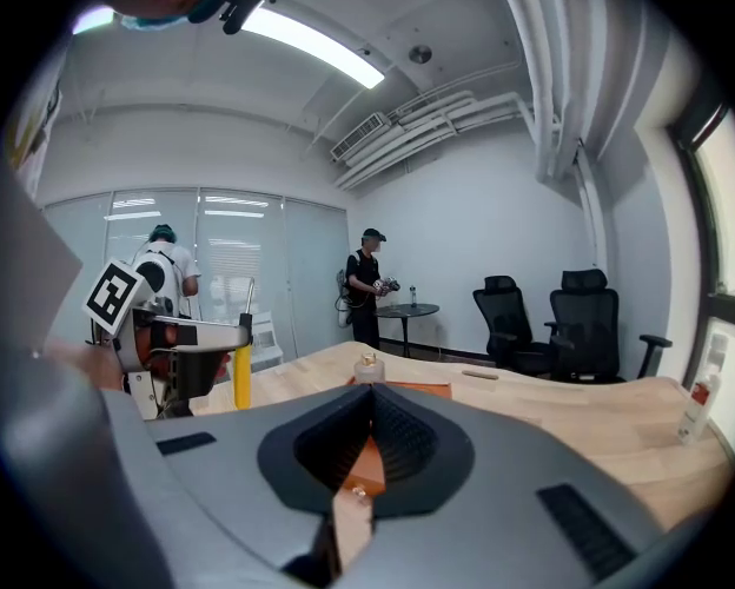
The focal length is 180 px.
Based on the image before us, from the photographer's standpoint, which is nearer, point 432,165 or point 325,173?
point 432,165

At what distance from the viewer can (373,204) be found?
8.766ft

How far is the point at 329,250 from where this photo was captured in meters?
2.61

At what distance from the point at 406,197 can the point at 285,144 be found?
1.95m

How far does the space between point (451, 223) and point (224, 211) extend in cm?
265.2

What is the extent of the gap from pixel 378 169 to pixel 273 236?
1701 mm

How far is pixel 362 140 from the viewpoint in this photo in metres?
1.80

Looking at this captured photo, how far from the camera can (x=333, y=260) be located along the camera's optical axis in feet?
8.74

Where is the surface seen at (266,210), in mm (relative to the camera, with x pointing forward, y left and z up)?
(1966, 1273, 1066)

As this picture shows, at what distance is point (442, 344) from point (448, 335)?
0.520ft

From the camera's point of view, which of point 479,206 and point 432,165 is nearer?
point 479,206

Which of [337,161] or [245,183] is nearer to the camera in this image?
[245,183]

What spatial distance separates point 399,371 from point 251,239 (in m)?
2.17

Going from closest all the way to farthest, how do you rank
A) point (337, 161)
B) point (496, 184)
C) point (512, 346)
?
point (512, 346)
point (496, 184)
point (337, 161)

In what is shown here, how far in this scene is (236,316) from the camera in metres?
1.75

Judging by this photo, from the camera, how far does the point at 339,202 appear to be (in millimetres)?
2711

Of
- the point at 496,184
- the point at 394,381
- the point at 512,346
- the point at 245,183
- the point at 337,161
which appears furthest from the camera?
the point at 337,161

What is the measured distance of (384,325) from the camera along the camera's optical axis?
9.114 feet

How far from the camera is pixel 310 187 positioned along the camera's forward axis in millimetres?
2353

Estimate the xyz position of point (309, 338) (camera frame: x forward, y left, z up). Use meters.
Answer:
(2.356, 0.807, -0.609)

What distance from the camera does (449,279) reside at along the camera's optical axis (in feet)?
6.60

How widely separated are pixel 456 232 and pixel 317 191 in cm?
205.4

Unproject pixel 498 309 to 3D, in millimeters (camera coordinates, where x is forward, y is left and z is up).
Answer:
(1339, -1149, -125)
